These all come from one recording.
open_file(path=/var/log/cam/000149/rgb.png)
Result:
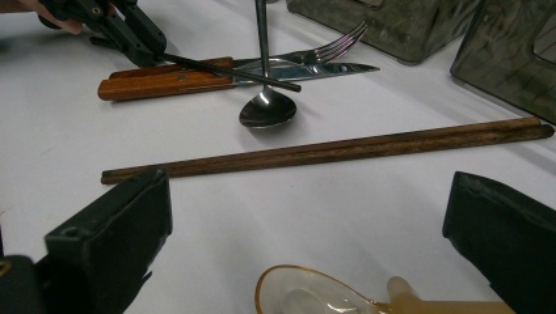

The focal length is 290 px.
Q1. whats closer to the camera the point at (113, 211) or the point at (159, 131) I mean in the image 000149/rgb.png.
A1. The point at (113, 211)

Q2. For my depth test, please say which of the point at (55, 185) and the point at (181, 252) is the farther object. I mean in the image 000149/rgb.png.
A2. The point at (55, 185)

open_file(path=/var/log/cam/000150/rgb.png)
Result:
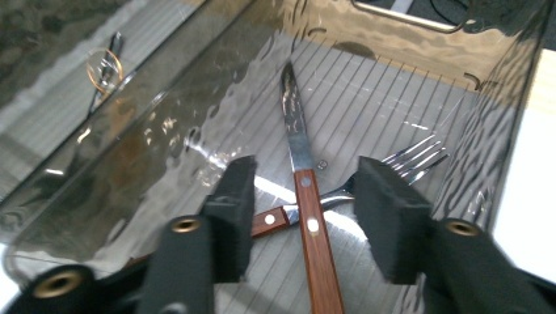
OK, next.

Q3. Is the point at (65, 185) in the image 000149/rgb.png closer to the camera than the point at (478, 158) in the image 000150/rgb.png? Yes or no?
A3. No

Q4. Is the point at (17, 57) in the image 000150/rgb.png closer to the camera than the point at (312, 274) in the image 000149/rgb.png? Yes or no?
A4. No

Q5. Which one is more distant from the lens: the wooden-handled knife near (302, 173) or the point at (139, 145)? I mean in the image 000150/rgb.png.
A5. The wooden-handled knife near (302, 173)

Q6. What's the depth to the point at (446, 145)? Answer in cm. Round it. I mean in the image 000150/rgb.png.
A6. Approx. 20 centimeters

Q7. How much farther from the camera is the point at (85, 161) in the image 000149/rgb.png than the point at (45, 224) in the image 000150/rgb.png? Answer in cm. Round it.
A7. 6 centimeters

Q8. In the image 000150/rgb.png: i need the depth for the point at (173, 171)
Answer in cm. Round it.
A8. Approx. 18 centimeters

